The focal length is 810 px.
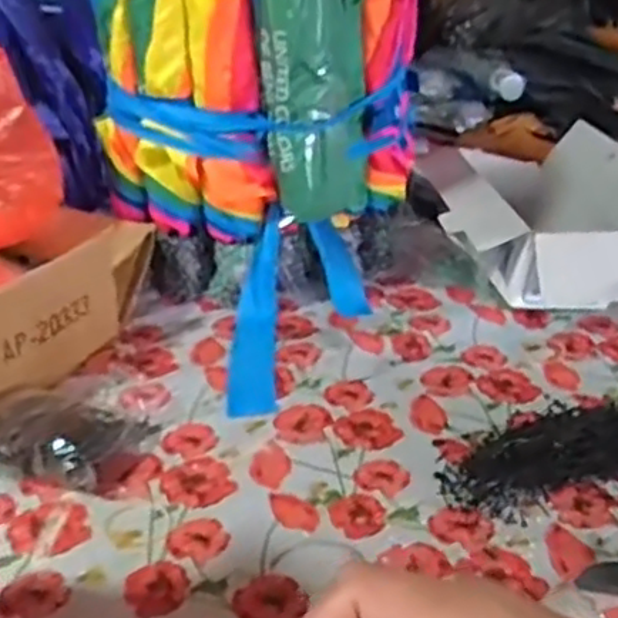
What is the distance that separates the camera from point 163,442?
60.7 centimetres

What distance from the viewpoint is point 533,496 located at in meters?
0.526

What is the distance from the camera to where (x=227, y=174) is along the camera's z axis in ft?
2.406

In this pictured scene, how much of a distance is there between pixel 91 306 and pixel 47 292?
55 mm

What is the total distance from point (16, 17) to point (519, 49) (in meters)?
0.678

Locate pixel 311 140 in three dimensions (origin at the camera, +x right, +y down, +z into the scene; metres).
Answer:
(0.003, -0.144, 0.703)

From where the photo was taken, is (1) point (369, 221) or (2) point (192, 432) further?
(1) point (369, 221)

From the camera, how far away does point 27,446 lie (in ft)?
1.875

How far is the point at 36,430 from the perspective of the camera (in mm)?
579

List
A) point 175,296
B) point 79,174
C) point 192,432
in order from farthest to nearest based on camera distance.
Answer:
point 79,174, point 175,296, point 192,432

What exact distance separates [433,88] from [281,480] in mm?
738

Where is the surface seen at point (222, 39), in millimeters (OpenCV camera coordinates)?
(-68, -218, 676)

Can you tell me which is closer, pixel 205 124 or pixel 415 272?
pixel 205 124

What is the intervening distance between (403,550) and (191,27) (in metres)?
0.454

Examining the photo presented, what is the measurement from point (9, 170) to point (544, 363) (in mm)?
476

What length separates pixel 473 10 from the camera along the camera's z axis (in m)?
1.358

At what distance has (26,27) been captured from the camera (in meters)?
0.917

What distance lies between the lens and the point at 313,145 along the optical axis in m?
0.705

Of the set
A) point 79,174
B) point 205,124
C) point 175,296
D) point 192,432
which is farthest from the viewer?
point 79,174

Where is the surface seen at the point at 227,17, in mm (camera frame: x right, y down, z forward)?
(-64, -232, 669)

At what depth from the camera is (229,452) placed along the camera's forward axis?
0.593m

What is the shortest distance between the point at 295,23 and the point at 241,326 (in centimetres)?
26.6

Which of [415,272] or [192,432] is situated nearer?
[192,432]
